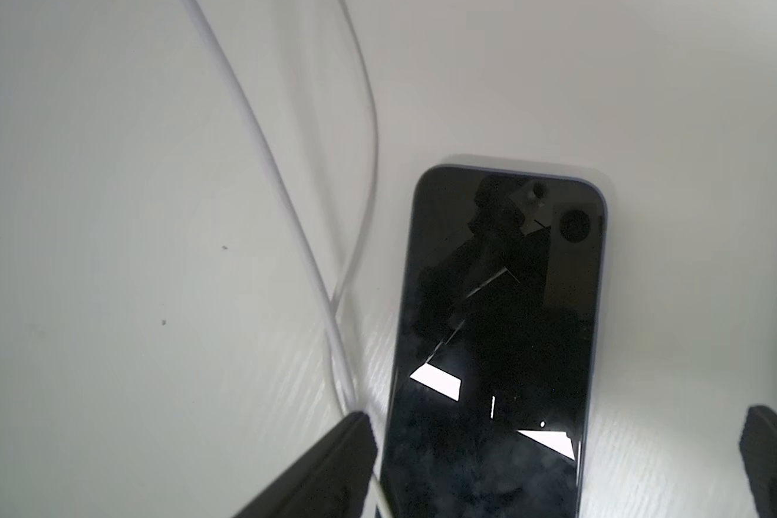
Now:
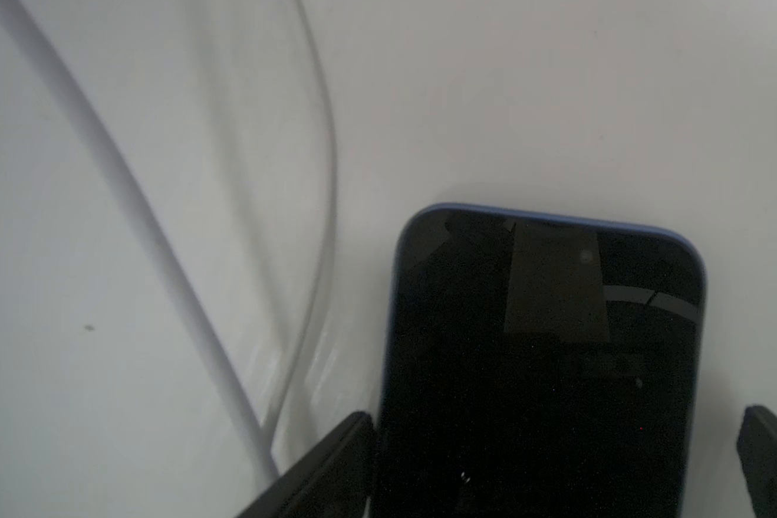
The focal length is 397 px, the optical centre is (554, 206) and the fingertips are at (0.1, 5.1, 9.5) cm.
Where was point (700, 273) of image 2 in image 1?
[604, 207]
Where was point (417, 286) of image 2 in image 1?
[425, 238]
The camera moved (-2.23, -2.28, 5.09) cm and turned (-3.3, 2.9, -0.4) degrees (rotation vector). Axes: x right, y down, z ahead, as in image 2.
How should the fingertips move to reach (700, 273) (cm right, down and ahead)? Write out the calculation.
In image 1: (604, 207)
Lens distortion: small
With the camera's turn undone = (604, 207) rotated by (3.3, -2.9, 0.4) degrees = (584, 184)
Parallax in x = 584 - 700 = -116 px
Pixels from centre = 584 - 554 = 30 px
Depth = (focal length · move right - pixels from centre · move ahead) / parallax = (397 · (-2.23) - 30 · 5.09) / (-116) = (-885.31 - 152.7) / (-116) = -1038.01 / (-116) = 8.9 cm
Right of the camera = (x - centre x) · depth / focal length = (700 - 554) · 8.9 / 397 = 3.3 cm
Down from the camera = (y - centre y) · depth / focal length = (273 - 206) · 8.9 / 397 = 1.5 cm
From the fingertips = (right, down, depth) - fingertips = (3.3, 1.5, 8.9) - (0.1, 5.1, 9.5) = (3.2, -3.6, -0.6) cm
Would the fingertips close on that exact spot? no
